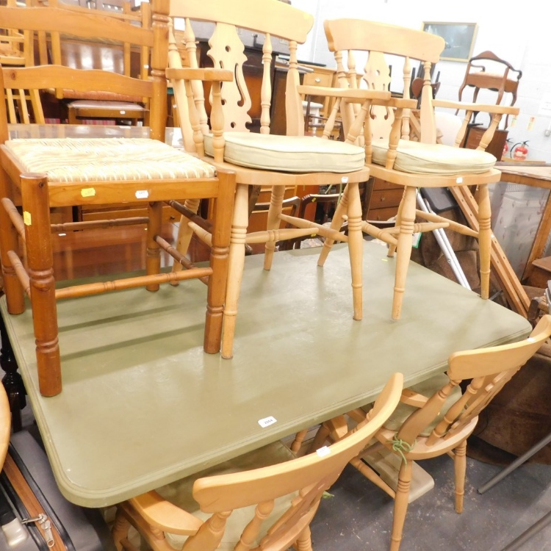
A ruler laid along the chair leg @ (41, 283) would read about 1.4 feet.
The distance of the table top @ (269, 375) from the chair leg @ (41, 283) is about 1.8 feet.
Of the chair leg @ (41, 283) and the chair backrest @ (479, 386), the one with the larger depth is the chair backrest.
